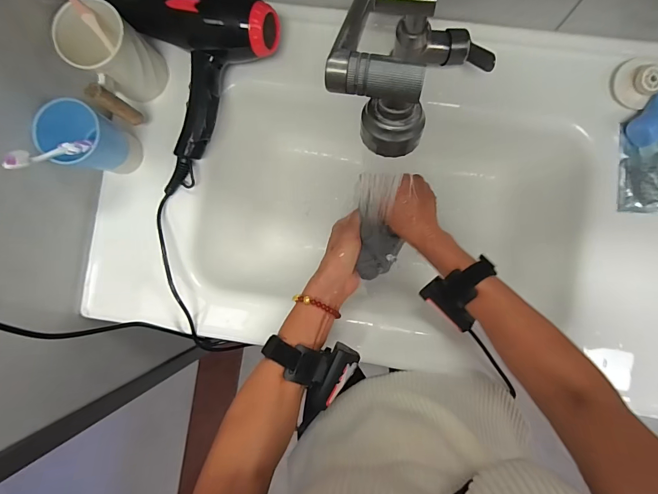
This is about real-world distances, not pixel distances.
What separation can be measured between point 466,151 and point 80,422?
0.694m

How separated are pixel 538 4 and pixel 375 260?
1.210 feet

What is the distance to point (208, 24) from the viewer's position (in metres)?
0.445

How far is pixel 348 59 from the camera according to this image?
22.6 centimetres

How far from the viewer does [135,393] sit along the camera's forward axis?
66.6 cm

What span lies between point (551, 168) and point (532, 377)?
0.288m

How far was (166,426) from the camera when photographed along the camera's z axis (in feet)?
4.360

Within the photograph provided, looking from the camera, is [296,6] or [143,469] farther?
[143,469]

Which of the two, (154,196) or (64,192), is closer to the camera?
(64,192)

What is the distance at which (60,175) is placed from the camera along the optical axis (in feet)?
1.465

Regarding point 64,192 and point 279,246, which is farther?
point 279,246

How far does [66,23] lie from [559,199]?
0.608 meters

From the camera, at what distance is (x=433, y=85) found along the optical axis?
1.687 ft

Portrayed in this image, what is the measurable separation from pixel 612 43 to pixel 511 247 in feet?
0.917

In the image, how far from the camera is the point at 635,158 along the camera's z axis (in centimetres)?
42.5

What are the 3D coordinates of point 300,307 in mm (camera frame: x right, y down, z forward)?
(-29, 63, 384)

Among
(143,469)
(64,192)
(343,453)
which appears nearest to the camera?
(343,453)

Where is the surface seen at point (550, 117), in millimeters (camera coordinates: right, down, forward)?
(291, -169, 456)

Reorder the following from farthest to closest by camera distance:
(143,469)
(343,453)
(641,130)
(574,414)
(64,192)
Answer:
(143,469), (64,192), (641,130), (343,453), (574,414)

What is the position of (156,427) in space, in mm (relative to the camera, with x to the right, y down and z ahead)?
(-594, 624, 1312)

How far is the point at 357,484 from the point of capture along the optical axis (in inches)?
10.57

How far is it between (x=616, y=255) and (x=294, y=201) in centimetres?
45.1

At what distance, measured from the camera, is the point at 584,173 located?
1.450 feet
